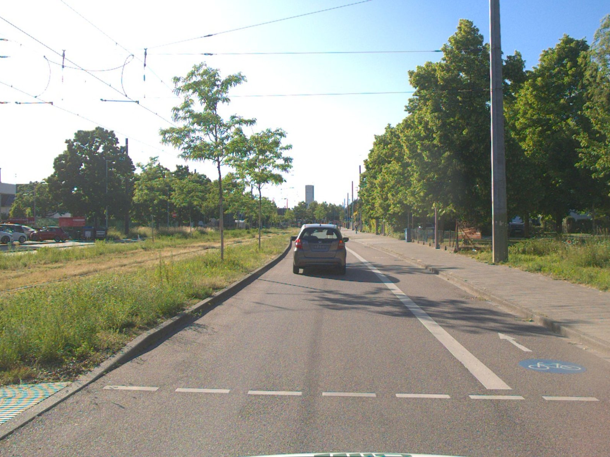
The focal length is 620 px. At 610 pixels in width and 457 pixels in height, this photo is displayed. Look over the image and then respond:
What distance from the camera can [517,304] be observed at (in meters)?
11.8

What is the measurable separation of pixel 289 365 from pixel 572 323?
509 centimetres

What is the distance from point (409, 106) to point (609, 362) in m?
31.4

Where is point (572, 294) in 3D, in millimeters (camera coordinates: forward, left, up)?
(12948, -5712, -1337)

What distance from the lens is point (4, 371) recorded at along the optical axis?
6390 millimetres

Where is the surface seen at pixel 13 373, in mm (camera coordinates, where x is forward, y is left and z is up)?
(6215, 2876, -1368)

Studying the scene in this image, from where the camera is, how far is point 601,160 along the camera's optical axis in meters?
16.9

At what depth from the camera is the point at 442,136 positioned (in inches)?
1131

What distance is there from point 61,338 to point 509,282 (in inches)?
463

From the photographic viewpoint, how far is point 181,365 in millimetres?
6852

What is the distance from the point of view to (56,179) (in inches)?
2845

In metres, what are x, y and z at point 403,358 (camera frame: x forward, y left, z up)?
(7.38, -1.19, -1.49)

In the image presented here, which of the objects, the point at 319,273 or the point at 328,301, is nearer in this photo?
the point at 328,301

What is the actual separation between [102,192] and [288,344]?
68550mm

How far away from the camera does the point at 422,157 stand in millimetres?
30192

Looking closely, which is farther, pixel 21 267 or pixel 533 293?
pixel 21 267

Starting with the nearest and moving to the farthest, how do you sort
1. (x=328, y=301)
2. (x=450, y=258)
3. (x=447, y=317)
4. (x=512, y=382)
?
(x=512, y=382)
(x=447, y=317)
(x=328, y=301)
(x=450, y=258)

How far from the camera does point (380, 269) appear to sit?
21.7 meters

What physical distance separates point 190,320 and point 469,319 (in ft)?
15.6

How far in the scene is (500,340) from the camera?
337 inches

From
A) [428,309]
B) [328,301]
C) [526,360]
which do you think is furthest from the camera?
[328,301]

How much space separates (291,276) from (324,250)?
131 cm

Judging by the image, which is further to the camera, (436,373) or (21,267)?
(21,267)
